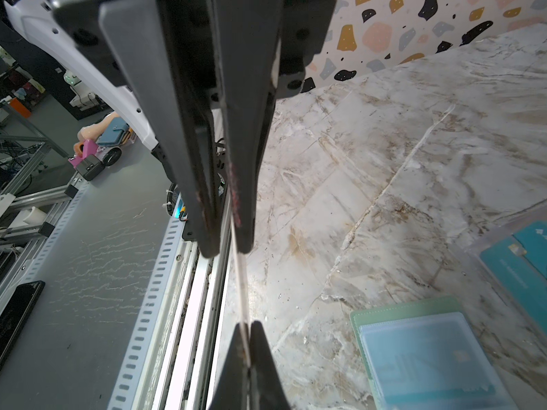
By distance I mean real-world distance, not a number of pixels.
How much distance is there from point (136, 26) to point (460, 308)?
326 millimetres

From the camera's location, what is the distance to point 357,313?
0.268 m

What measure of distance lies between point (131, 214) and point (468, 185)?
1.911ft

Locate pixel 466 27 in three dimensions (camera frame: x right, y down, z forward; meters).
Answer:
(0.386, -0.338, 0.510)

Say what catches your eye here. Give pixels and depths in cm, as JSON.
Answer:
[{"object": "mint-green card holder", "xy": [422, 354], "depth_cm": 23.5}]

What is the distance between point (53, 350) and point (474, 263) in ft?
1.988

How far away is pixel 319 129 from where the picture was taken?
45.8 cm

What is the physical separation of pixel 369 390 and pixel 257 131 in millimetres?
269

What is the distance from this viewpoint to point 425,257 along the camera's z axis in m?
0.289

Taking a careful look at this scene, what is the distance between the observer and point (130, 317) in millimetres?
341

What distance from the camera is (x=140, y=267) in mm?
390

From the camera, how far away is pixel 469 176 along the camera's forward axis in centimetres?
32.9

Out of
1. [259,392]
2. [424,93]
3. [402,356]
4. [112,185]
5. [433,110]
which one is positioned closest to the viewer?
[259,392]

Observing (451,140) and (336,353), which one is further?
(451,140)

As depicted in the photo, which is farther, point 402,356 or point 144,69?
point 402,356

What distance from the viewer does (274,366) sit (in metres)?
0.071

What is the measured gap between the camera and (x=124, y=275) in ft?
1.278

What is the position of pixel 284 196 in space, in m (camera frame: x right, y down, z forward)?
(0.015, -0.013, 0.392)
